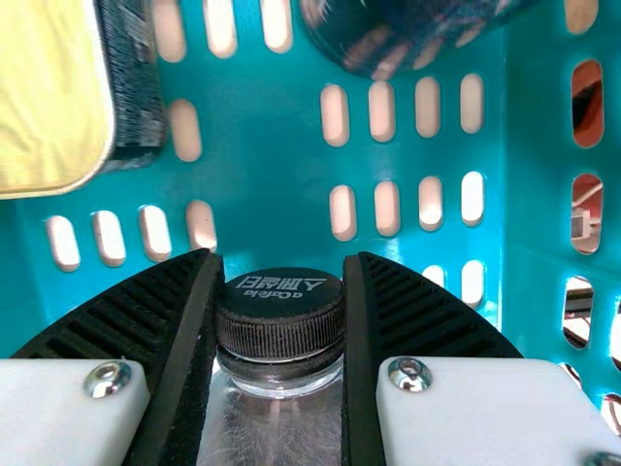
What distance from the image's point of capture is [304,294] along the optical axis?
113 millimetres

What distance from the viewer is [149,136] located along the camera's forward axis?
0.389ft

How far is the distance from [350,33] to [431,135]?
62 millimetres

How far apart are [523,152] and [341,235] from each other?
76 millimetres

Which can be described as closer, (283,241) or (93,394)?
(93,394)

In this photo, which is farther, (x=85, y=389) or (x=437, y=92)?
(x=437, y=92)

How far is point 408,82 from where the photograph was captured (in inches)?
5.63

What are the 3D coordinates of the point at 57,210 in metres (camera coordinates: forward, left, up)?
(0.142, 0.095, 0.006)

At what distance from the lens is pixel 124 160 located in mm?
109

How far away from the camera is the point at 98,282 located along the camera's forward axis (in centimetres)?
14.9

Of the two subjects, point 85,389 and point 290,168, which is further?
point 290,168

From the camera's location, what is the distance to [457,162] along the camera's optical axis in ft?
0.49

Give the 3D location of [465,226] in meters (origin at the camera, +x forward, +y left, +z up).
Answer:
(0.156, -0.064, 0.000)

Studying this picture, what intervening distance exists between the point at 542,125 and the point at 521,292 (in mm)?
66

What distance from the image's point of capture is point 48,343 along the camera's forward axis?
0.08m

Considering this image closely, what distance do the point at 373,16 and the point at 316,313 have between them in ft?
0.24

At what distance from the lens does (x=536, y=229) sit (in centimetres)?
14.1
